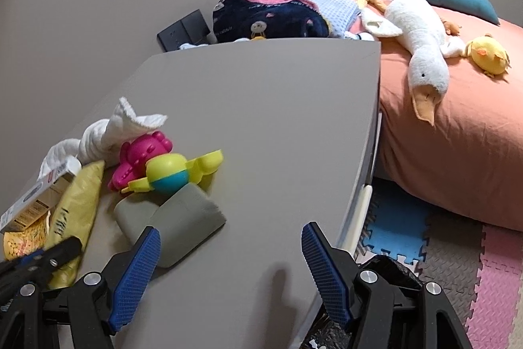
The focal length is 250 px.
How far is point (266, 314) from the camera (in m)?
0.116
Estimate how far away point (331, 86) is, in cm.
22.3
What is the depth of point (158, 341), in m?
0.120
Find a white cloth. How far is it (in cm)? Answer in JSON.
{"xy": [101, 141], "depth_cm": 20.6}
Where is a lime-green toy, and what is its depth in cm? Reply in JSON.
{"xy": [169, 172], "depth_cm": 15.7}
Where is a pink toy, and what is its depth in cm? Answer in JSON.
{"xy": [145, 147], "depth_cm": 19.5}
